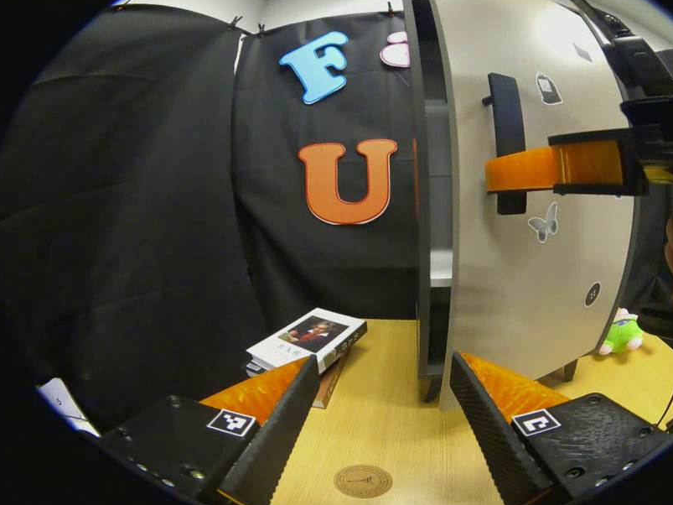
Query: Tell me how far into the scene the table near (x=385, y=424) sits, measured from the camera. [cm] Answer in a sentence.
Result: Relative to the camera, the table near (x=385, y=424) sits at a depth of 41.7 cm.
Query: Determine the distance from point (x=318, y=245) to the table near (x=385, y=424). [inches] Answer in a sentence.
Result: The distance of point (x=318, y=245) from the table near (x=385, y=424) is about 24.4 in.
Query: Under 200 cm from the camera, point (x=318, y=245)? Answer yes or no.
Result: Yes
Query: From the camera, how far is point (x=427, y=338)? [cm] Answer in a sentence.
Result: From the viewpoint of this photo, point (x=427, y=338) is 39.2 cm away.
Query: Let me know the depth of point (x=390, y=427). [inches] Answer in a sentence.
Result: Relative to the camera, point (x=390, y=427) sits at a depth of 16.0 in.
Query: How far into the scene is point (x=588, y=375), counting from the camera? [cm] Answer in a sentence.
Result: The z-distance from the camera to point (x=588, y=375) is 34.0 cm.
